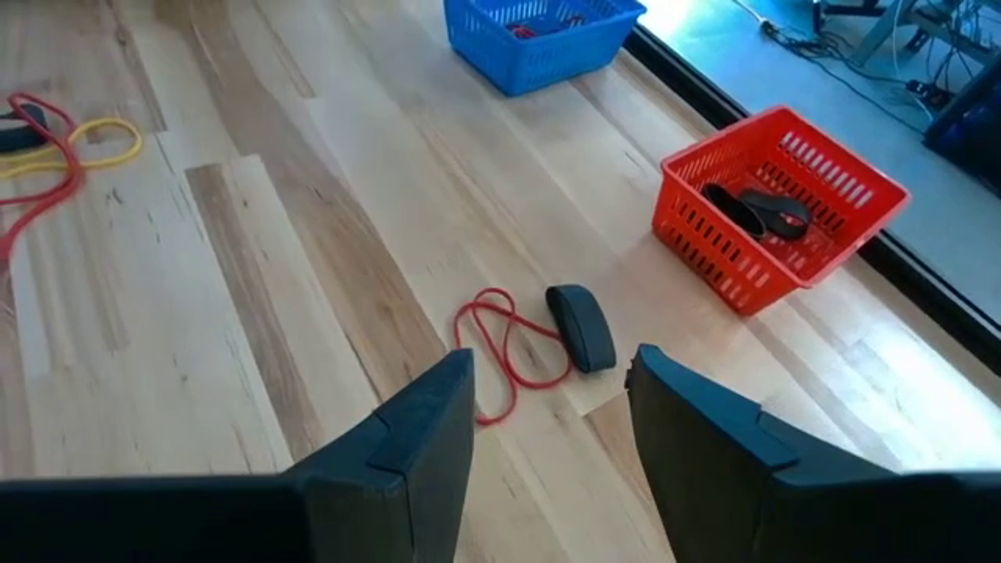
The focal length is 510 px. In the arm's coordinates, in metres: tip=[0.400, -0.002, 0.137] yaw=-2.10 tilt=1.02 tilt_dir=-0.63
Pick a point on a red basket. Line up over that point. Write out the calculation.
Red basket: pixel (778, 204)
Where the gripper would land: (482, 522)
Gap right in the image: about 0.206 m
Gap up in the image: about 0.214 m
Image right, in the arm's axes = (cos(yaw), sin(yaw)) = (cos(-2.10), sin(-2.10)) = (-0.505, -0.863)
Image up, in the arm's axes = (-sin(yaw), cos(yaw)) = (0.863, -0.505)
Move = gap right * image right + gap up * image up = 0.206 * (-0.505, -0.863) + 0.214 * (0.863, -0.505) = (0.081, -0.286) m
Goal = tip + move = (0.400, -0.002) + (0.081, -0.286) = (0.481, -0.288) m
Length of the move = sqrt(0.081^2 + (-0.286)^2) = 0.297 m
Lined up before moving (within 0.02 m)? 0.297 >= 0.02, so no
